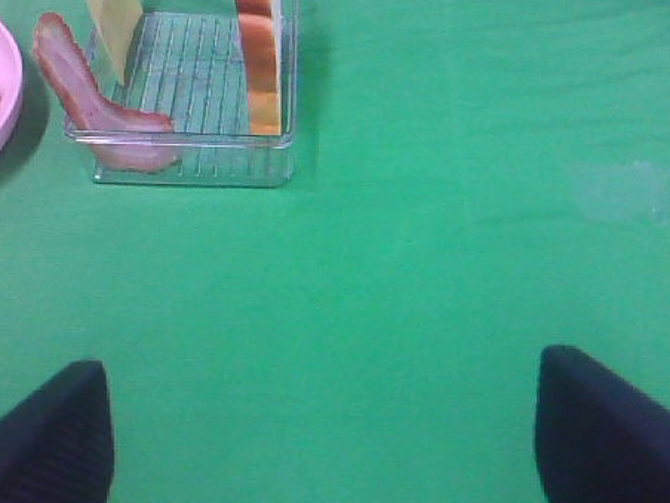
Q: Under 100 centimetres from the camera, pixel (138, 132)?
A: Yep
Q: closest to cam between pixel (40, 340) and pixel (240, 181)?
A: Pixel (40, 340)
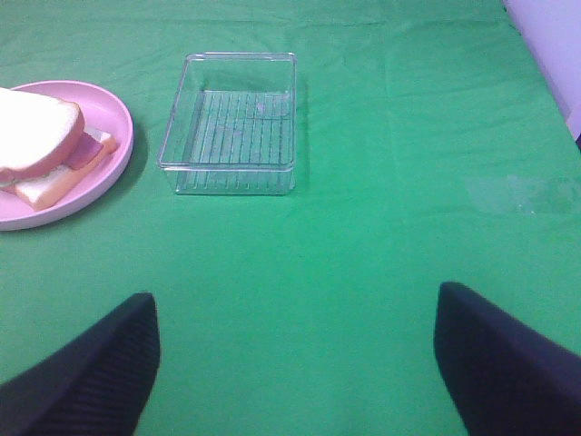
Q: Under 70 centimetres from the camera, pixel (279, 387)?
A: Yep
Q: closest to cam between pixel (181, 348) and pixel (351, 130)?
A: Pixel (181, 348)
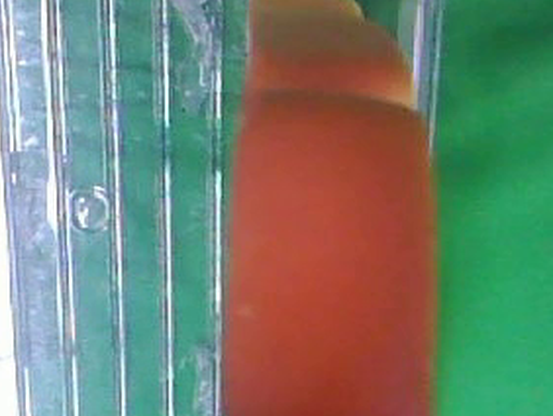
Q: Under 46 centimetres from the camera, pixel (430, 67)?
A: Yep
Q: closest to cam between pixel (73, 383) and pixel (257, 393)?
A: Pixel (257, 393)
